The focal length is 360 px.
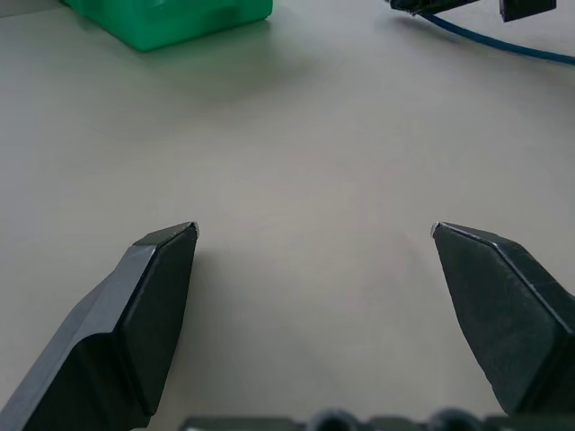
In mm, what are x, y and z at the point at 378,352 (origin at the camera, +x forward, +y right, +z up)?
(94, 24, -36)

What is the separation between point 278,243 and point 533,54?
0.25 m

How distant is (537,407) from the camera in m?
0.06

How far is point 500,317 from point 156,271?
0.07 m

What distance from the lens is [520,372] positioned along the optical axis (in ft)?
0.22

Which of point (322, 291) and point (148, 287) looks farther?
point (322, 291)

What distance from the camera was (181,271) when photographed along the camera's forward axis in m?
0.09

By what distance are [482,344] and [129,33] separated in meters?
0.20

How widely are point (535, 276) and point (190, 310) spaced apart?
0.264 ft

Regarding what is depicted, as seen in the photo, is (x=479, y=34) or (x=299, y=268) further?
(x=479, y=34)

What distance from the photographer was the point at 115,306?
0.205 feet

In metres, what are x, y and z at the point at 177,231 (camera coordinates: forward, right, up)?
(0.090, -0.028, -0.004)

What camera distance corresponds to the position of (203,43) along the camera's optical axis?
0.671 feet

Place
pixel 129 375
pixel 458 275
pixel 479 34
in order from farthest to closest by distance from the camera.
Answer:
pixel 479 34
pixel 458 275
pixel 129 375

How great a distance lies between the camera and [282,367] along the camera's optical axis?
0.09 meters

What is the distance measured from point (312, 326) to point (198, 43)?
17.8 cm

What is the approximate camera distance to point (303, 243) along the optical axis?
114mm

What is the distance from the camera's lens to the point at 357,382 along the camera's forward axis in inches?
3.51

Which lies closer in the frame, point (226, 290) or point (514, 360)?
point (514, 360)

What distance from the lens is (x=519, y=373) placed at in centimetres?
6.6

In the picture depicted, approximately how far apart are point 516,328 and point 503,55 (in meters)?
0.24

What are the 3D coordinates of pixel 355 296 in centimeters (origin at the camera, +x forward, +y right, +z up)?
(10.4, 2.0, -2.3)

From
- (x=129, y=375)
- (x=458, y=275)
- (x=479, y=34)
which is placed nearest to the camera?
(x=129, y=375)
